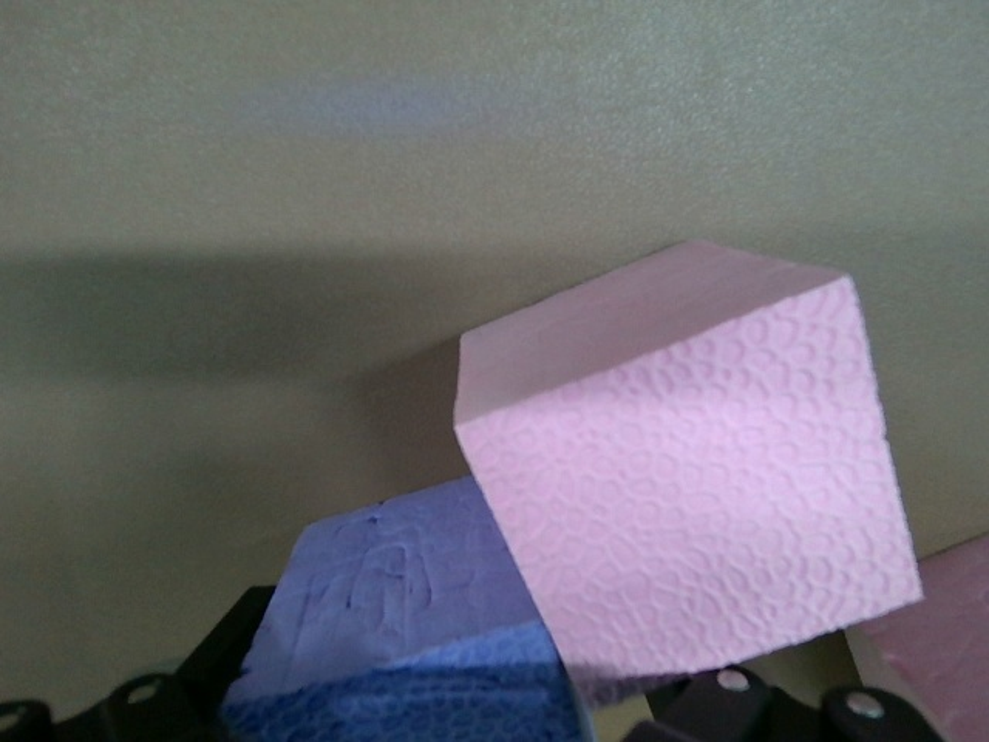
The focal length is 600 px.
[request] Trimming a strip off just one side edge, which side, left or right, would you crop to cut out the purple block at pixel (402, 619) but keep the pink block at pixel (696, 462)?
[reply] Left.
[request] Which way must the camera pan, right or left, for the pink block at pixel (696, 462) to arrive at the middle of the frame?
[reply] Right.
